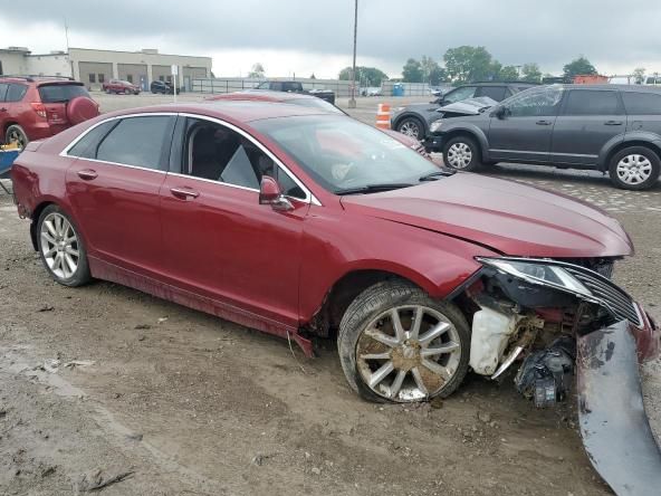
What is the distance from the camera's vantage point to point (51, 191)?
5006mm

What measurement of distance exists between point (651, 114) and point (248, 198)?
8.52m

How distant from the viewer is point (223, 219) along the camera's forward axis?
3.89m

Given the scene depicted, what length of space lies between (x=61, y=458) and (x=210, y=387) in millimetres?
948

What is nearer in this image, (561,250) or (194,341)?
(561,250)

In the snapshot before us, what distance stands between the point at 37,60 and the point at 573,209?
78923 millimetres

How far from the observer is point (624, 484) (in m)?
2.68

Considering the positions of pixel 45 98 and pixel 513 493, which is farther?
pixel 45 98

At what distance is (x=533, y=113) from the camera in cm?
1092

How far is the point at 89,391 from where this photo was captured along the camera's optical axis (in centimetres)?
356

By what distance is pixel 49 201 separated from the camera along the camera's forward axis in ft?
16.7

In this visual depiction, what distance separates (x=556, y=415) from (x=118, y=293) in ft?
12.0

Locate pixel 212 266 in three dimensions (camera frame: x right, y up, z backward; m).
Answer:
(-0.80, -0.12, -4.03)

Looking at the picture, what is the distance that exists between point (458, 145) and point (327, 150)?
321 inches

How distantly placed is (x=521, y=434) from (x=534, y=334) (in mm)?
541

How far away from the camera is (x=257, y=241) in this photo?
3748mm

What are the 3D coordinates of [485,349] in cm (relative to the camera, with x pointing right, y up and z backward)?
(82, -53, -317)

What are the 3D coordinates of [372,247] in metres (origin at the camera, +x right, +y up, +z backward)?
(0.23, 0.00, -3.32)

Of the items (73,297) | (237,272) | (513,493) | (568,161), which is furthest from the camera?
(568,161)

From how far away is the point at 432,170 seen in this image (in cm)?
450

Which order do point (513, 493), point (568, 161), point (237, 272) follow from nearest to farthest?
point (513, 493) → point (237, 272) → point (568, 161)

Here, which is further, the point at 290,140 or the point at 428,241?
the point at 290,140

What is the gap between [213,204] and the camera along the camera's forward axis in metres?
3.94
